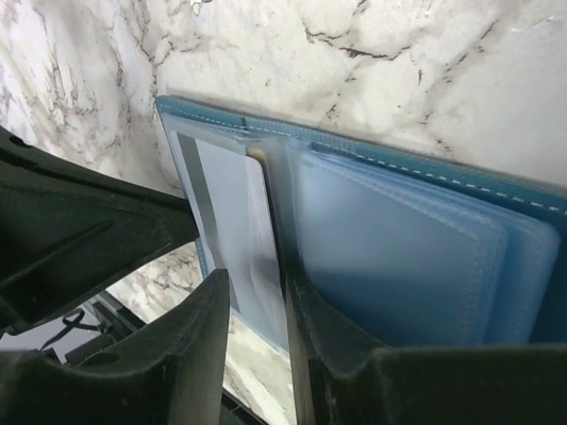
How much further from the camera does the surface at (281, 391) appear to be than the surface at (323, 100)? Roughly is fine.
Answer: About 10 centimetres
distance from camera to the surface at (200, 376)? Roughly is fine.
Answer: About 9 centimetres
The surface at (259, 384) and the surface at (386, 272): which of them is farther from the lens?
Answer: The surface at (259, 384)
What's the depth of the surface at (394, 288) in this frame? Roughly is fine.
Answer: About 11 centimetres
